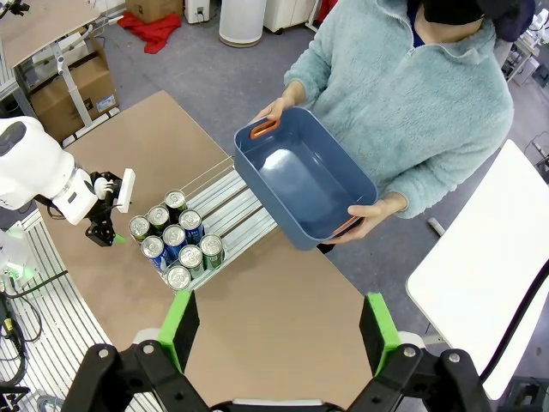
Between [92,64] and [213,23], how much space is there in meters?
1.401

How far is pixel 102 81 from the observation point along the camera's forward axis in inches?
69.09

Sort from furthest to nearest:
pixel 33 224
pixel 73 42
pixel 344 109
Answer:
pixel 73 42 > pixel 33 224 > pixel 344 109

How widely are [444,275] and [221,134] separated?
5.507ft

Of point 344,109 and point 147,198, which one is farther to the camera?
point 147,198

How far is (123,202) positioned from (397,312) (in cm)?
172.6

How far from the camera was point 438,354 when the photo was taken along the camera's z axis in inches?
65.37

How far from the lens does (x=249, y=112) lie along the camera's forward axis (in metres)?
2.189

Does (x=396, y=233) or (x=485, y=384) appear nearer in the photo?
(x=485, y=384)

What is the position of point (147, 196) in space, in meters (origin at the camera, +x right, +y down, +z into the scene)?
(-0.365, -0.050, 0.846)

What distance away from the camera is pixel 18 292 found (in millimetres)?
758

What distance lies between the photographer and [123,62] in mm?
2249

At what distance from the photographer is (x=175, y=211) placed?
73.7cm

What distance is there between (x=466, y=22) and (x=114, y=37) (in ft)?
10.324

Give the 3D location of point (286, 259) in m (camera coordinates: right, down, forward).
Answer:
(0.036, 0.123, 0.829)

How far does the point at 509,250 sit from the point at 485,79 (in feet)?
2.774

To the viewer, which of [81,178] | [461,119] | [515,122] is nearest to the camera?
[81,178]

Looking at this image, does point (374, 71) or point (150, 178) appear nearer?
point (374, 71)

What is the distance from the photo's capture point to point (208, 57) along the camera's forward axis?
2.373 metres

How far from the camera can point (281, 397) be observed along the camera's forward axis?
67.1 cm

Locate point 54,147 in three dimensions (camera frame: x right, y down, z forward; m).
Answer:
(-0.343, -0.105, 0.389)

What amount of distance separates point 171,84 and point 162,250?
77.54 inches

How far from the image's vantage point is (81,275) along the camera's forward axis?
0.721m
